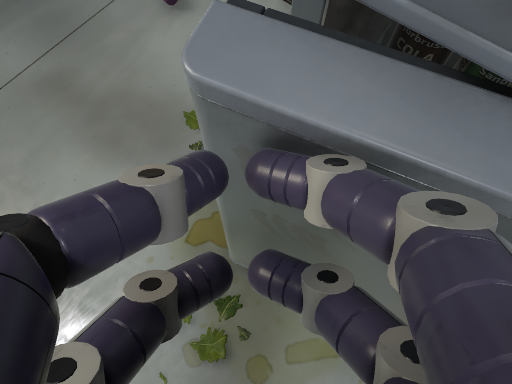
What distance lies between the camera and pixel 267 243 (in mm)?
370

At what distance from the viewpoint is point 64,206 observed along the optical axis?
120 millimetres

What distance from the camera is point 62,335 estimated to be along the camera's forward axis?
1.773 ft

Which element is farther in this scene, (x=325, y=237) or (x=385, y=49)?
(x=325, y=237)

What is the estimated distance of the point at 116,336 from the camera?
0.150 m

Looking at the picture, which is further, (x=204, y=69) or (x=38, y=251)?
(x=204, y=69)

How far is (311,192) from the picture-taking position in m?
0.160

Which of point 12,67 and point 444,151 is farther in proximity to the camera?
point 12,67

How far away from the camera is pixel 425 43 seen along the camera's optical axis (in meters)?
0.371

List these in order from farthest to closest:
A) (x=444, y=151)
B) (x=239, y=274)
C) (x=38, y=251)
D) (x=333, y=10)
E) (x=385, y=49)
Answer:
(x=239, y=274)
(x=333, y=10)
(x=385, y=49)
(x=444, y=151)
(x=38, y=251)

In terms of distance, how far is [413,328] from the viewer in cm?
8.9

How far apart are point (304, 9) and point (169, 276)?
204mm

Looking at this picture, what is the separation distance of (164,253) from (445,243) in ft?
1.748

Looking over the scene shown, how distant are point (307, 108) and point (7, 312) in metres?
0.125

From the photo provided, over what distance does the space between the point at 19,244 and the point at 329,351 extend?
1.693 ft

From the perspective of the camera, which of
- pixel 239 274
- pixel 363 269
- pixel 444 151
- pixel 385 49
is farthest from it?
pixel 239 274

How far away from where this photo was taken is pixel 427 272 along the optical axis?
0.301 ft

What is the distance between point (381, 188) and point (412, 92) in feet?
0.186

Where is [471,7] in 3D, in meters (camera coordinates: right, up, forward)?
(0.080, 0.069, 0.140)

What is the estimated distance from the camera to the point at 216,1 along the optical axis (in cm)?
18.1

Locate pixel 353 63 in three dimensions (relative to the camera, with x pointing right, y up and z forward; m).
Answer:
(0.044, 0.058, 0.168)

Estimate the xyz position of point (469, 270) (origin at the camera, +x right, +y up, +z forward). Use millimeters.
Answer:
(48, -18, 84)
